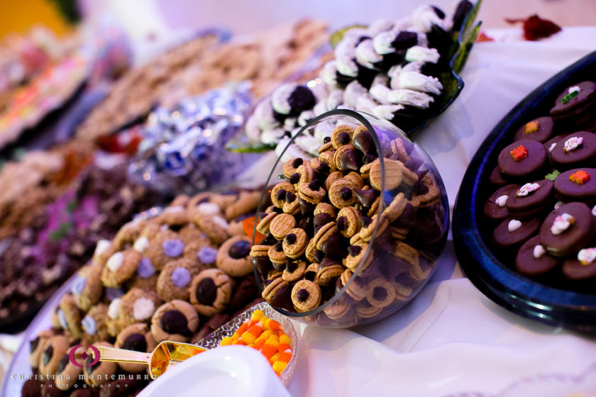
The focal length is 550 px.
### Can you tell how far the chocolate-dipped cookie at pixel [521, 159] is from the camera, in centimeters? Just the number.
52.2

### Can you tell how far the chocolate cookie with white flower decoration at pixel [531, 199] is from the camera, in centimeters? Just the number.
48.3

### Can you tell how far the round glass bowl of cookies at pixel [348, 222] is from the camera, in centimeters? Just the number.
47.7

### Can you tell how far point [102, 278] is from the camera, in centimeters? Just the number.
66.8

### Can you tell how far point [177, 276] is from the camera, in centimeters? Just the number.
63.4

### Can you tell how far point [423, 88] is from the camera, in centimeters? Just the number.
58.3

